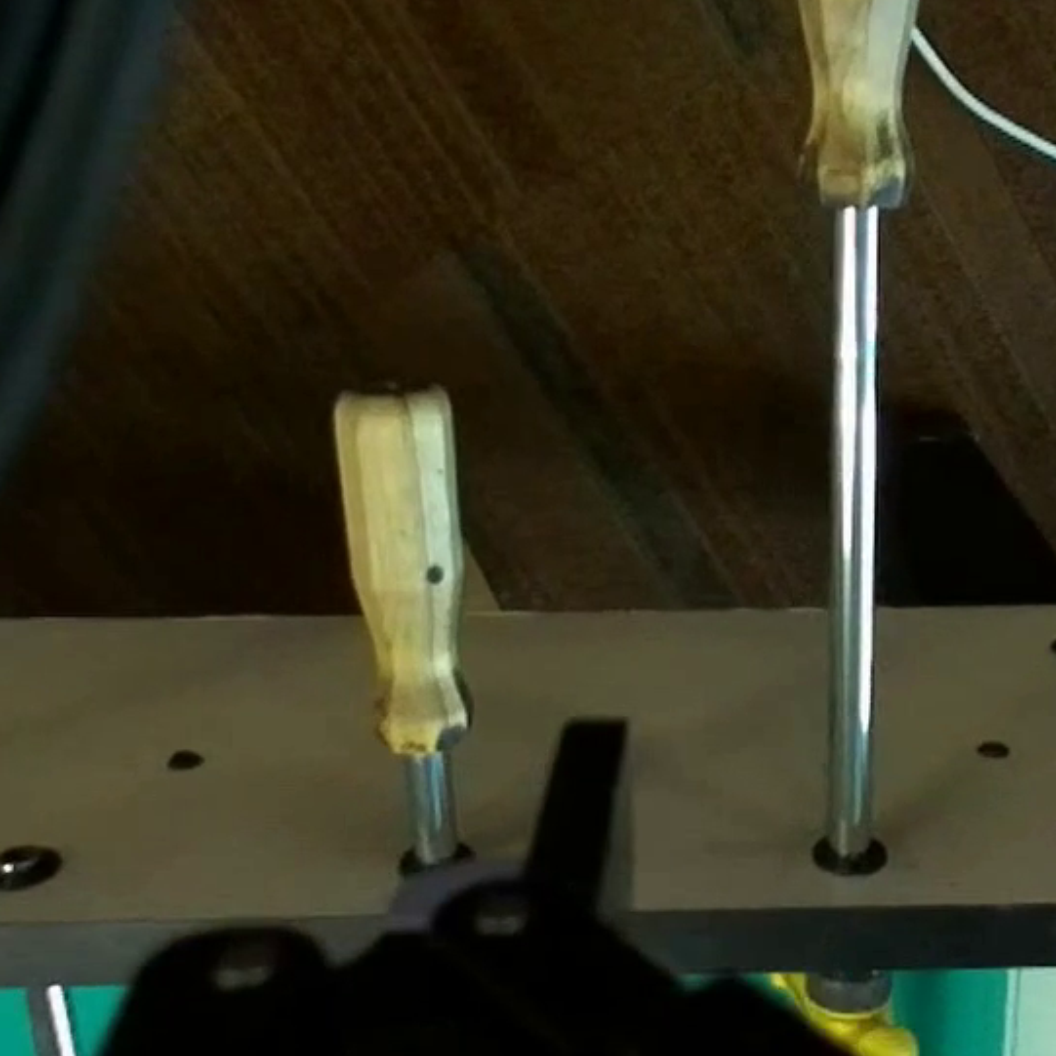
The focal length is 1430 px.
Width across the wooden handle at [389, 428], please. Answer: around 36 millimeters
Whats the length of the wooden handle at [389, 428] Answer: around 124 millimeters
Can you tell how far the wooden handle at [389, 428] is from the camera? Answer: around 450 millimeters
